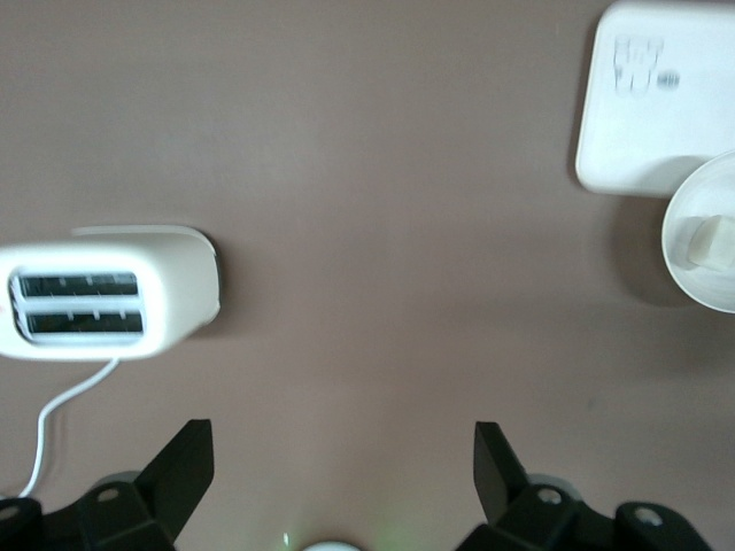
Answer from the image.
point <713, 512> depth - 0.680 m
distance from point <131, 92> to point <713, 512> - 1.038 m
point <526, 377> distance from viewpoint - 0.643 m
point <131, 92> range from camera - 0.575 m
camera range to point <463, 64> - 0.560 m
